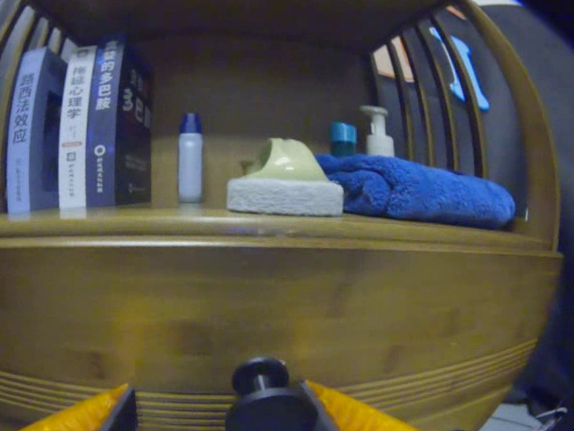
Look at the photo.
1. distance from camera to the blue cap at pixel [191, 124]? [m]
Approximately 0.383 m.
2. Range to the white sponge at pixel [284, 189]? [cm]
It's roughly 17.4 cm from the lens.
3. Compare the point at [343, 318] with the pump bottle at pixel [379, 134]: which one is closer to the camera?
Pretty sure it's the point at [343, 318].
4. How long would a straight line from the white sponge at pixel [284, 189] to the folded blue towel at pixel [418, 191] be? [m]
I get 0.106 m.
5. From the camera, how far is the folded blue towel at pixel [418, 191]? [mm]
It's roughly 213 mm from the lens.
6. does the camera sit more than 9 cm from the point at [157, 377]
Yep
